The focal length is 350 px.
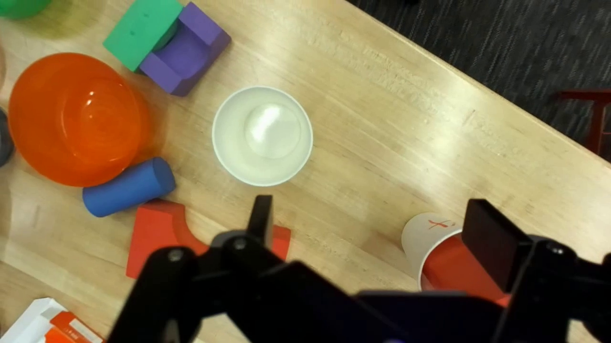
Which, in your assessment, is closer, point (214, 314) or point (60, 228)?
point (214, 314)

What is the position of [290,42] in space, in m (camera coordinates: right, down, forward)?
(-0.015, -0.128, 0.347)

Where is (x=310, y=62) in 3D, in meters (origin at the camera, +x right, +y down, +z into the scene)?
(0.005, -0.109, 0.350)

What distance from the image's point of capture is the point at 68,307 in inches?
15.50

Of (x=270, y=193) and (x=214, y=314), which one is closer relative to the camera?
(x=214, y=314)

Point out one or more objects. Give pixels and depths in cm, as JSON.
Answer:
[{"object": "orange bowl", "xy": [79, 119], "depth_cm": 35.6}, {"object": "white paper cup", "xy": [423, 237], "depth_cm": 31.5}, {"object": "upright red block", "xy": [461, 267], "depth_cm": 26.5}, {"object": "blue cylinder", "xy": [128, 186], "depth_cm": 32.9}, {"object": "empty white cup", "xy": [262, 136], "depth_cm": 32.8}, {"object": "red arch block", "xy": [158, 234], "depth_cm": 34.0}]

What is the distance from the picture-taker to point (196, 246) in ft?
1.202

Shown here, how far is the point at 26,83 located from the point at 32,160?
0.069m

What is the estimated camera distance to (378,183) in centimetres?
36.8

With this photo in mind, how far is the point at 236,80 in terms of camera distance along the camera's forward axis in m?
0.353

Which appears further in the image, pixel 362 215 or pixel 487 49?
pixel 487 49

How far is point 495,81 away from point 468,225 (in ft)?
4.576

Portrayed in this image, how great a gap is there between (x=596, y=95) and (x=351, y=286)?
1.236 meters

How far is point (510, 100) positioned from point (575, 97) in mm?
201

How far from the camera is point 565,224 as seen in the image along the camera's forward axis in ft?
1.227

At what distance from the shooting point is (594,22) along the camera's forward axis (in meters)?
1.306

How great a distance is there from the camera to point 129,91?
31.3 cm

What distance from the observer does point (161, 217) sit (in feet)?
1.107
